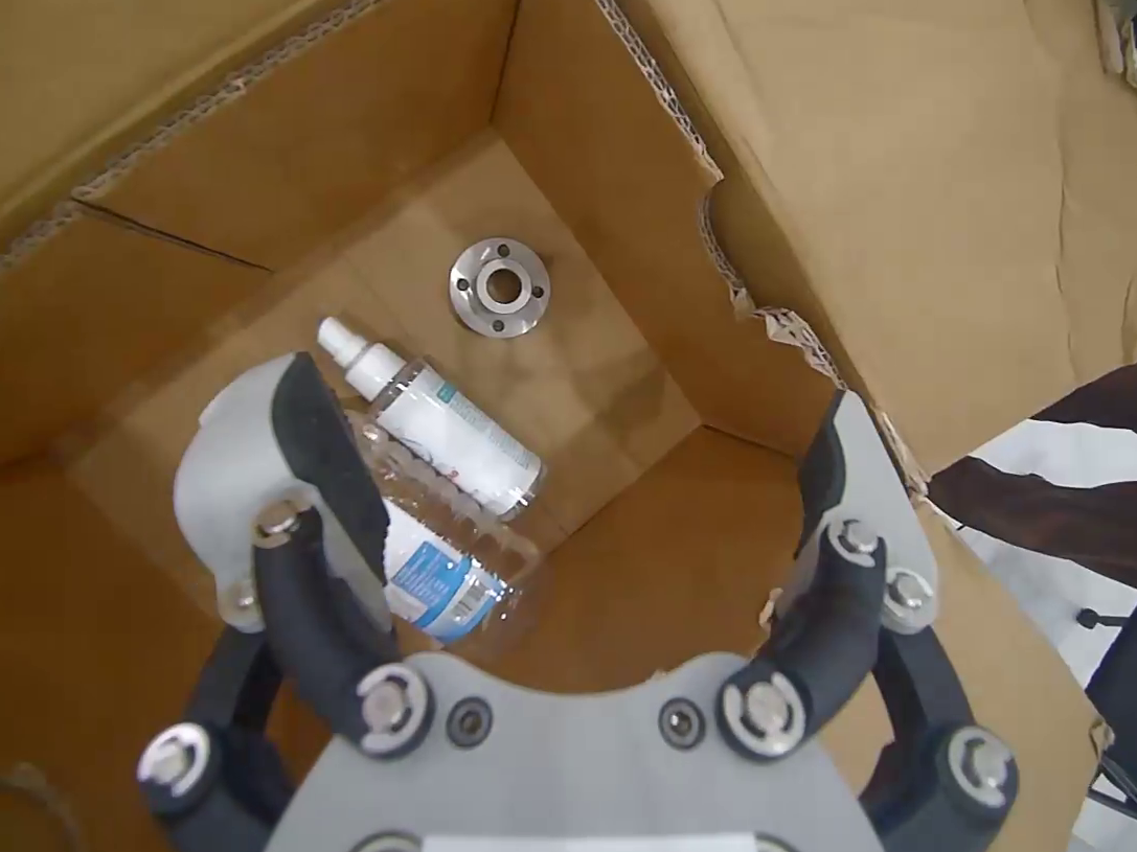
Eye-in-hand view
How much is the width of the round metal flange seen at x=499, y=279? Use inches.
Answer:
2.2 in
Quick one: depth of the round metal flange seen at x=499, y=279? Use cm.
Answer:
27.4 cm
